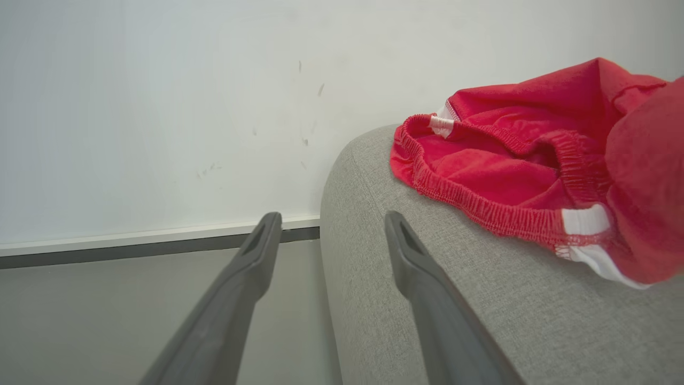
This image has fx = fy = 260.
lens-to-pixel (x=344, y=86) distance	43.9 centimeters
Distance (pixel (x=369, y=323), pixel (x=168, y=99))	45.0 centimeters
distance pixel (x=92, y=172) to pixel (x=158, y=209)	12.3 centimeters
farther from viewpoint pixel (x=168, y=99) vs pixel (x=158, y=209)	pixel (x=158, y=209)
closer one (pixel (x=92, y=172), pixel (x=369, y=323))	pixel (x=369, y=323)
